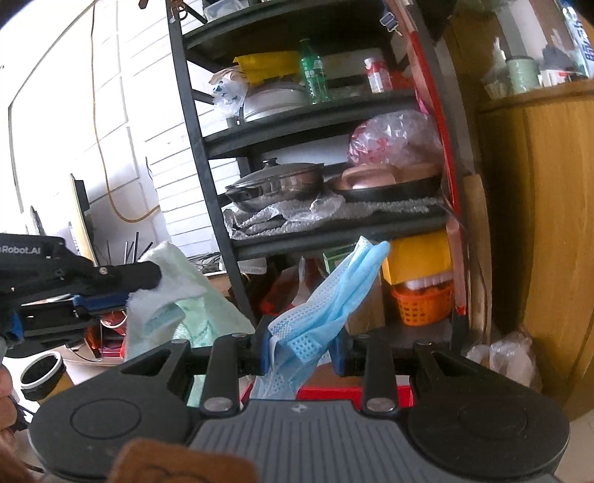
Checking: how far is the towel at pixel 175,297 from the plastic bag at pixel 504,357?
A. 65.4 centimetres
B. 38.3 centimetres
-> A
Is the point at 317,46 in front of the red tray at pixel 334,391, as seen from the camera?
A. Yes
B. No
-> B
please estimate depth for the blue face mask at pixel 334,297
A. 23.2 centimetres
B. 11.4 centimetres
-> B
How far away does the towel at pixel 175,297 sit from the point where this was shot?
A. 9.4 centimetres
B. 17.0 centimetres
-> B
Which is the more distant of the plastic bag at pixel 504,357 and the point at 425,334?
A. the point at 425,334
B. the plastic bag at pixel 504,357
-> A
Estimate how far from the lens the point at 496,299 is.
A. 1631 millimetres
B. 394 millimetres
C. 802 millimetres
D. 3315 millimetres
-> C
